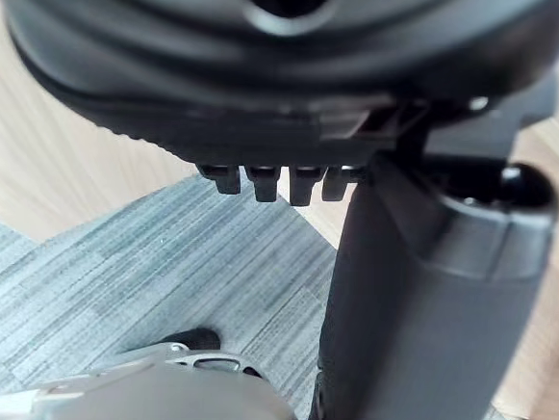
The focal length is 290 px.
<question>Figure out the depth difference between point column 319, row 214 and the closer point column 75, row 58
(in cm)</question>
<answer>58.1cm</answer>
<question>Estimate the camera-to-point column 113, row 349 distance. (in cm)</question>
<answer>50.0cm</answer>
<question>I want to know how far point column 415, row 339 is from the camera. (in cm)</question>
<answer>4.7cm</answer>
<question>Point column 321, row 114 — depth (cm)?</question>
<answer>5.0cm</answer>
